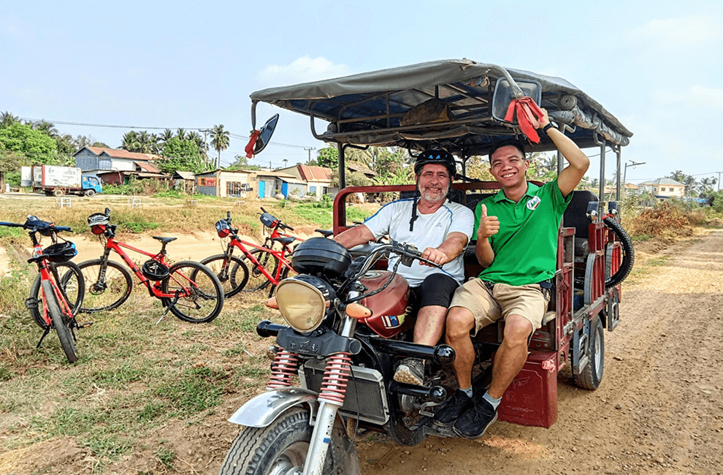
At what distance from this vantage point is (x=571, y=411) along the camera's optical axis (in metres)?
3.97

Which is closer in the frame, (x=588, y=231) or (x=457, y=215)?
(x=457, y=215)

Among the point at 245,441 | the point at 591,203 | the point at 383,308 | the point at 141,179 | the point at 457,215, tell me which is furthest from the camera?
the point at 141,179

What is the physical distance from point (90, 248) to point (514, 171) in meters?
14.5

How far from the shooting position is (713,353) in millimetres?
5344

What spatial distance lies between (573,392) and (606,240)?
1512 millimetres

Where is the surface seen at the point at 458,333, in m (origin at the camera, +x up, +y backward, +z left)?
(-0.52, -2.72, -0.53)

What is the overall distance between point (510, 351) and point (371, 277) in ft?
2.83

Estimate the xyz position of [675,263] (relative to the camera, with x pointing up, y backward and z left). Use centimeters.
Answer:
(-68, -1310, -820)

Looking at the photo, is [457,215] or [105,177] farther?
[105,177]

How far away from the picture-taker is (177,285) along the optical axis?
6.31 metres

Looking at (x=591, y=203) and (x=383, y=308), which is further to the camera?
(x=591, y=203)

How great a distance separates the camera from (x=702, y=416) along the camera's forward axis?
383cm

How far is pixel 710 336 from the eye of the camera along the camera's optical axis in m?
6.00

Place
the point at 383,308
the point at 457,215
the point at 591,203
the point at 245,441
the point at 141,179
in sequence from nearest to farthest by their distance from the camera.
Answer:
1. the point at 245,441
2. the point at 383,308
3. the point at 457,215
4. the point at 591,203
5. the point at 141,179

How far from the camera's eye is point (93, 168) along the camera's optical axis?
197 ft

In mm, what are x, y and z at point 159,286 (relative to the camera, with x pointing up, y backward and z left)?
(-605, -6242, 2516)

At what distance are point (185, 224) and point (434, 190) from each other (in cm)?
1735

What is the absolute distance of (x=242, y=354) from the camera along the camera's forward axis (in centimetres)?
509

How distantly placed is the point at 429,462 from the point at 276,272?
486cm

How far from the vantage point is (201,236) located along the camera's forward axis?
60.2ft

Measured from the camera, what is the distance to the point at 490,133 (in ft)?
12.6

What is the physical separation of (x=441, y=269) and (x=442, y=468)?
4.07 feet
